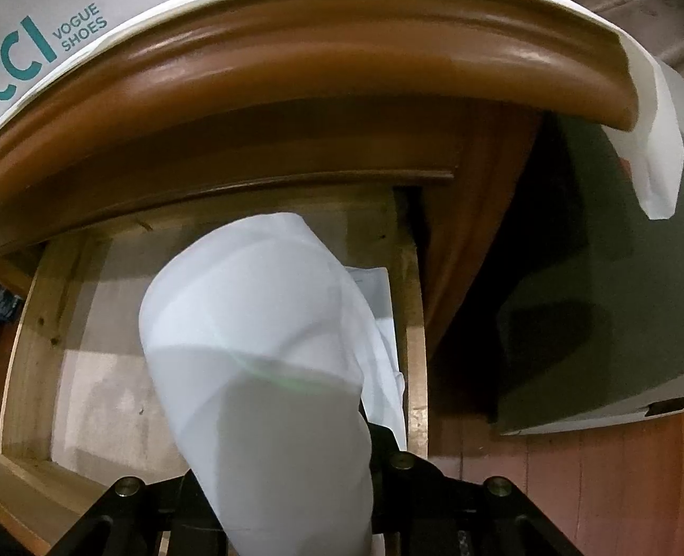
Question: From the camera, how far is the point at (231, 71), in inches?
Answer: 2.3 in.

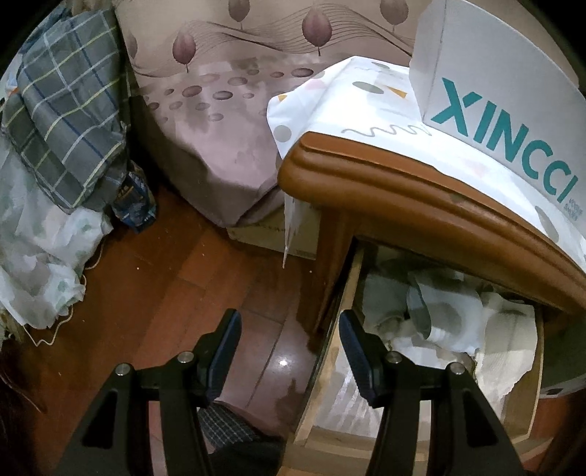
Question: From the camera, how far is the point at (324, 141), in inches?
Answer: 4.2 in.

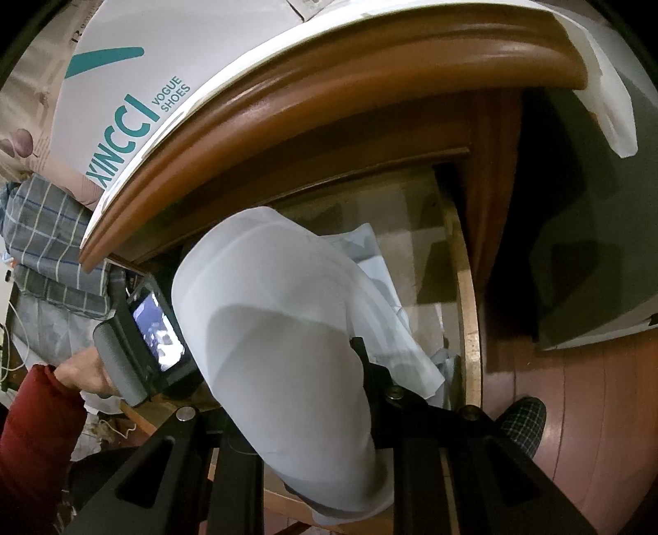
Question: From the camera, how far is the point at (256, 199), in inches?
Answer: 6.3 in.

